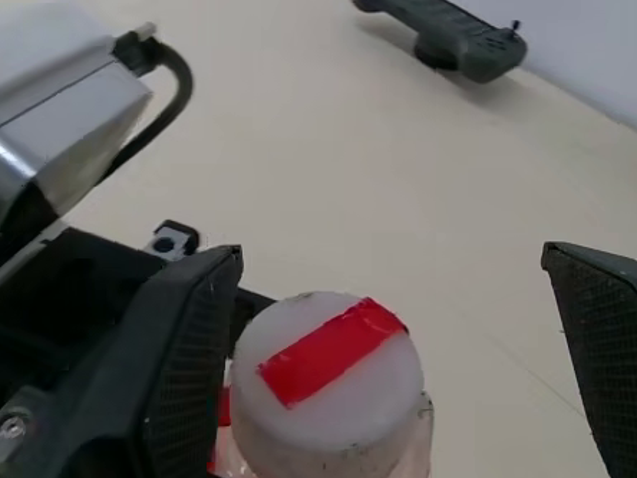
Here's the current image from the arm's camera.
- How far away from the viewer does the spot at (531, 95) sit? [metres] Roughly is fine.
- 0.62 m.
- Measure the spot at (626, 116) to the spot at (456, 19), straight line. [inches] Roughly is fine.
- 9 in.
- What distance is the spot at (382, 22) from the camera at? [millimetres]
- 686 mm.
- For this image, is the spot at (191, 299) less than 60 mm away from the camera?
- Nope.
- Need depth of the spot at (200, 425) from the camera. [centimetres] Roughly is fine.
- 8 cm.
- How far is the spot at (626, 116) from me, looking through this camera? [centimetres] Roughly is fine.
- 62 cm.
